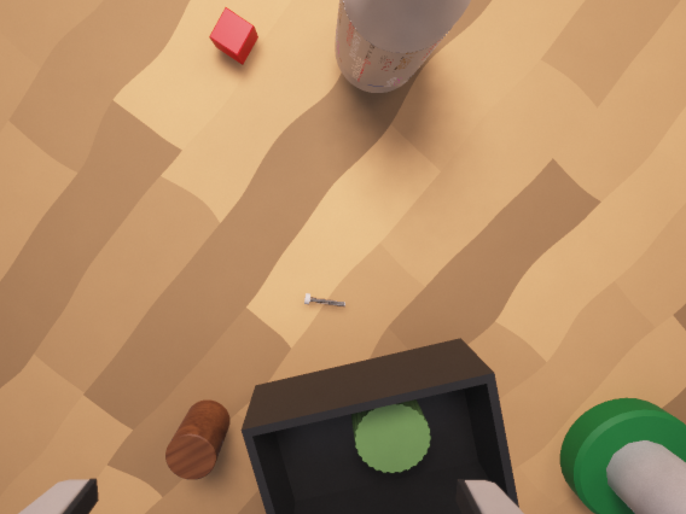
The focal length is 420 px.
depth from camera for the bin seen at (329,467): Approx. 310 mm
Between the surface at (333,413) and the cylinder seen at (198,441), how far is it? Approx. 89 mm
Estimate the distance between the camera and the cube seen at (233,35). Approx. 245 mm
